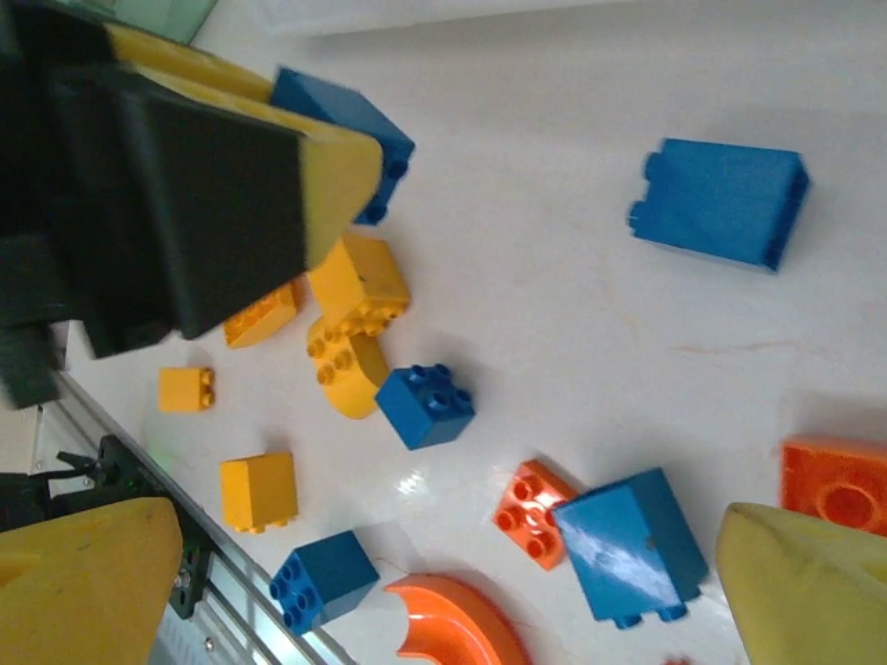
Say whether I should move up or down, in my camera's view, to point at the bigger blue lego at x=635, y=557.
Down.
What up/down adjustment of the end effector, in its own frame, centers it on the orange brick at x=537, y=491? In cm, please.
8.2 cm down.
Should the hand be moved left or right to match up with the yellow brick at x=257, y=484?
Left.
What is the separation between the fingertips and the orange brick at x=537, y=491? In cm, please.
About 13.2 cm.
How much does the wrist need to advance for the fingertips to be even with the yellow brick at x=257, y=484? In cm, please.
About 17.3 cm.
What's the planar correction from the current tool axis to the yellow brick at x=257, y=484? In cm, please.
11.0 cm to the left, then 14.9 cm down.
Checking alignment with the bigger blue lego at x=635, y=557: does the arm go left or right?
Right.
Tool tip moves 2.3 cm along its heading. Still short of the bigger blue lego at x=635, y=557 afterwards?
Yes.
